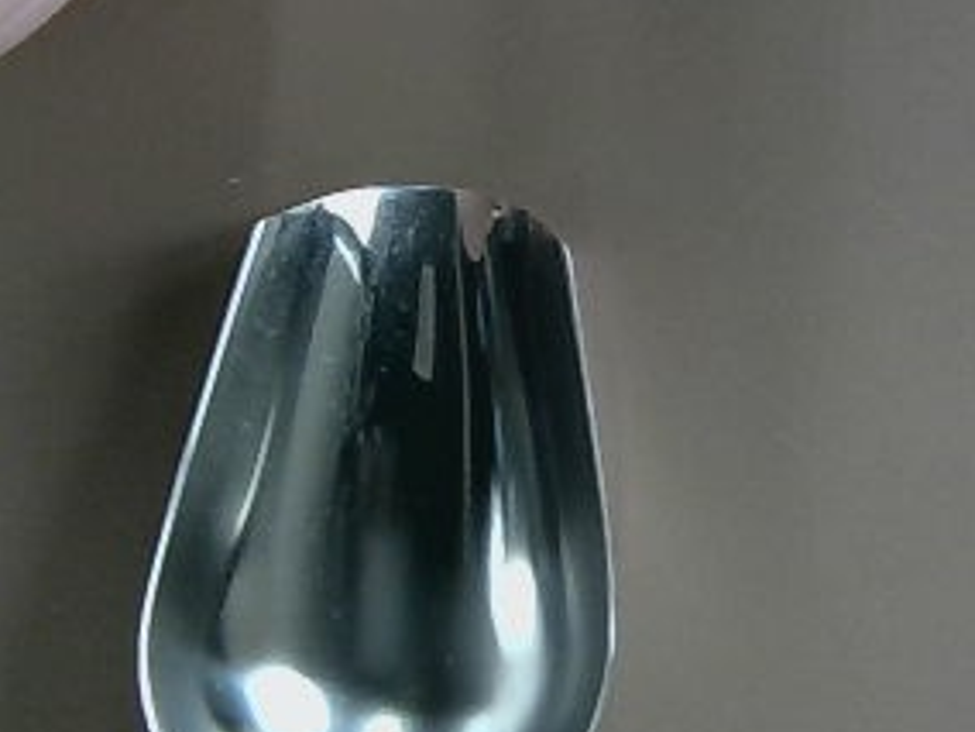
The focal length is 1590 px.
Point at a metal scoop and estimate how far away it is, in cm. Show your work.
Position in the image: (375, 606)
Endpoints: (142, 664), (605, 664)
Apparent size = 605 - 142 = 463 px
Real size: about 9.6 cm
Distance from the camera = focal length * real size / apparent size = 1590 * 9.6 / 463 = 33.0 cm
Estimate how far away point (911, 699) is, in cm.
36.8
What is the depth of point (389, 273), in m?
0.355
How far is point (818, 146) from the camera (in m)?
0.368
